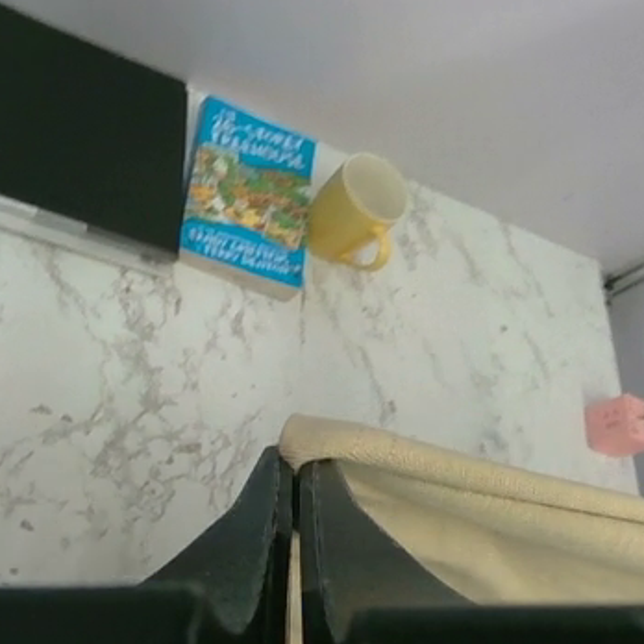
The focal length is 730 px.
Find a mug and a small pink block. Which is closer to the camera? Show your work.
Mug: pixel (358, 206), depth ≈ 69.8 cm
Small pink block: pixel (620, 424), depth ≈ 89.1 cm
Depths: 69.8 < 89.1
Closer: mug
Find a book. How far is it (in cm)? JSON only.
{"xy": [247, 211], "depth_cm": 72.8}
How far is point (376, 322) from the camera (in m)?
0.802
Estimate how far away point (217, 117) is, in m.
0.754
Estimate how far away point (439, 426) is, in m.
0.797
